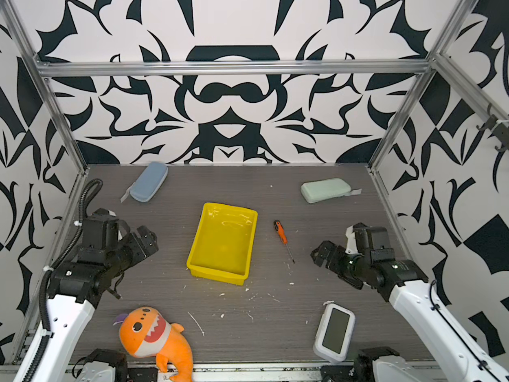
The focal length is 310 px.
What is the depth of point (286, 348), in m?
0.811
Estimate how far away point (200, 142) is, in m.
1.188
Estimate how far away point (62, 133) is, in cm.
111.7
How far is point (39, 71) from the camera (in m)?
0.945
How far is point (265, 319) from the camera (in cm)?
85.8
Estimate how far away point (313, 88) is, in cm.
103.4
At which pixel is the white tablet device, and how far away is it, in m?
(336, 325), 0.803 m
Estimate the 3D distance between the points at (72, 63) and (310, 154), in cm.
91.0
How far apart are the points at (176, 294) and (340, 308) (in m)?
0.455
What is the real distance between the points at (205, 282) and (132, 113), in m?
0.642
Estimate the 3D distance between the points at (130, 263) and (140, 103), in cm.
62.0
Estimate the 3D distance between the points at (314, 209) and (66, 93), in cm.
93.9
